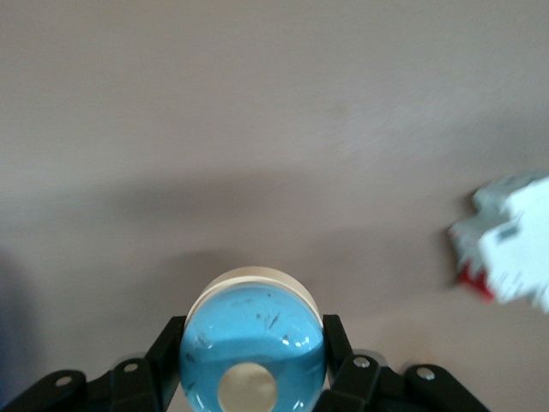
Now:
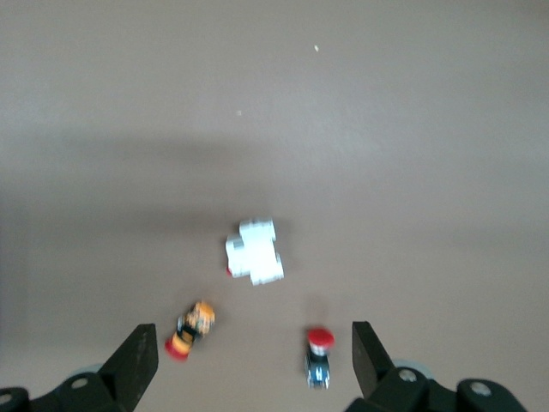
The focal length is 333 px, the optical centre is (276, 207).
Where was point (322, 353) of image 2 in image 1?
out of view
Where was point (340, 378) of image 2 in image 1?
out of view
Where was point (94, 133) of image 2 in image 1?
[168, 74]
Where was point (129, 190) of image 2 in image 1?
[251, 171]
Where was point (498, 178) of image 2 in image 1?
out of view
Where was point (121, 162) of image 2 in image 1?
[227, 120]
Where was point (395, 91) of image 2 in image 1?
out of view
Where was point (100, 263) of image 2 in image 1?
hidden
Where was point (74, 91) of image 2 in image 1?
out of view
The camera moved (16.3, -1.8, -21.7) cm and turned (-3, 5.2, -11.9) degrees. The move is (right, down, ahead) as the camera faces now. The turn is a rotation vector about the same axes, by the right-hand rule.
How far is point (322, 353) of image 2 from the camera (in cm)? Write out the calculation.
Match in image 1: out of view, so can't triangulate
Depth ≈ 46.6 cm
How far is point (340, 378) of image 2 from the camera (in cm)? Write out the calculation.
Match in image 1: out of view, so can't triangulate
Depth ≈ 51.4 cm
